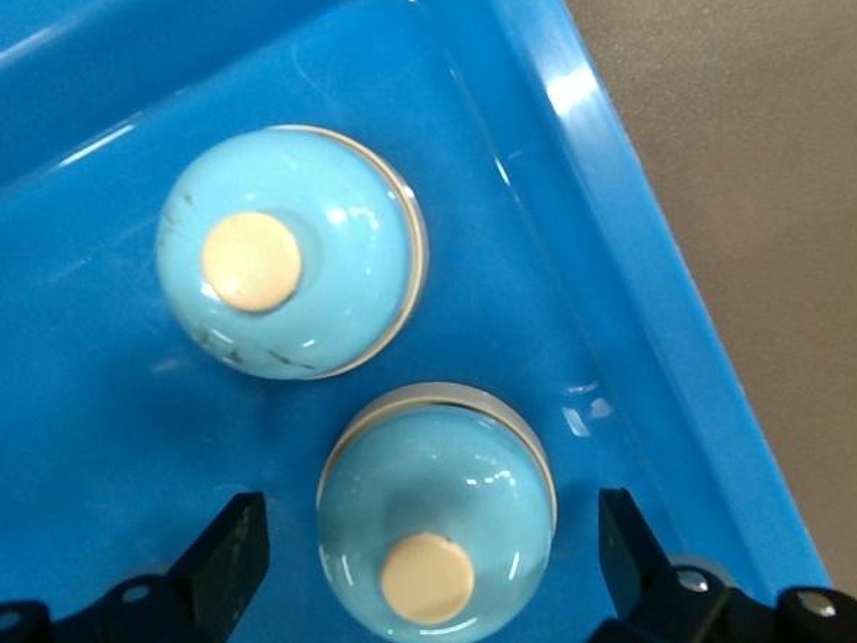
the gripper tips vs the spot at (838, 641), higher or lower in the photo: higher
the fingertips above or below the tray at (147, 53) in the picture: below
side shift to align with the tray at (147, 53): 6.7 centimeters left
